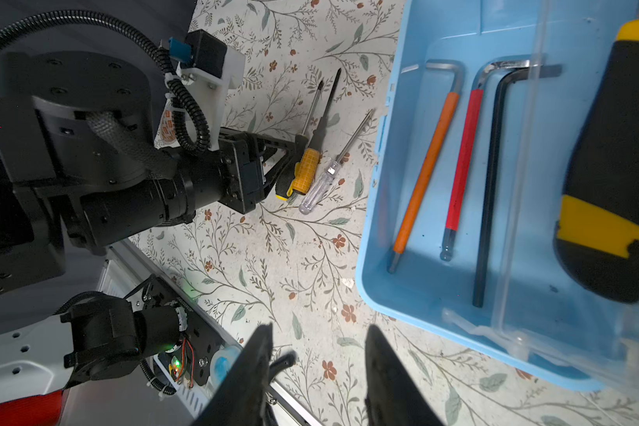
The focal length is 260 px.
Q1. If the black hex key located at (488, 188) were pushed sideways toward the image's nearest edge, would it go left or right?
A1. right

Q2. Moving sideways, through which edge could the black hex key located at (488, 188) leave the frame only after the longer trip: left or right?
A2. left

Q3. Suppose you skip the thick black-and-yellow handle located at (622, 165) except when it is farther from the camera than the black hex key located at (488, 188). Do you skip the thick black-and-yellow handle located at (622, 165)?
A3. yes

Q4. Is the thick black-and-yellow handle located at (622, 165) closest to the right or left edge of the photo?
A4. right

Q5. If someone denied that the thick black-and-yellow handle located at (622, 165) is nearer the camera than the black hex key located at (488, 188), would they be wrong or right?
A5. wrong

